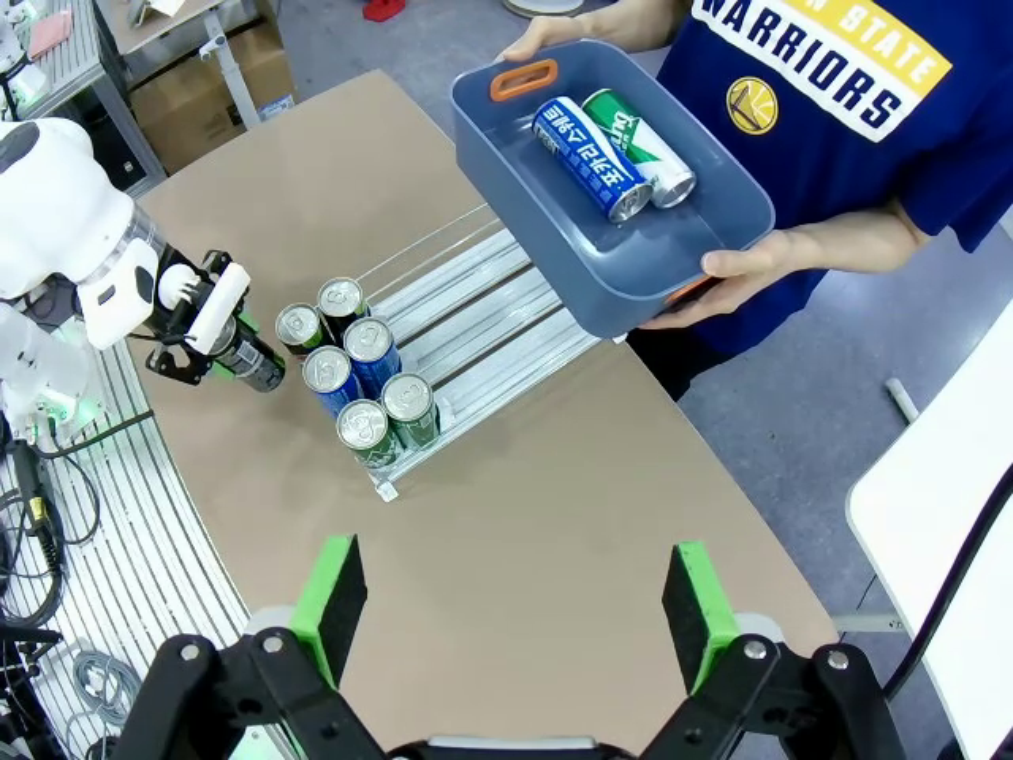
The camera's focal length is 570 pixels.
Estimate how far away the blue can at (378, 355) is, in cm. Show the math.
Real size: about 4.8 cm
Edges: (353, 365), (396, 349)
Size in the image = sqrt((396 - 353)^2 + (365 - 349)^2) = 46 px
Distance = focal length * real size / size in the image = 570 * 4.8 / 46 = 59.5 cm
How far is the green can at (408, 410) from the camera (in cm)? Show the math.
Real size: about 4.6 cm
Edges: (391, 419), (432, 399)
Size in the image = sqrt((432 - 391)^2 + (419 - 399)^2) = 46 px
Distance = focal length * real size / size in the image = 570 * 4.6 / 46 = 57.0 cm
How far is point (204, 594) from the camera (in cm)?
74.0
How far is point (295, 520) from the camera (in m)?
0.659
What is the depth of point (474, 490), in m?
0.680
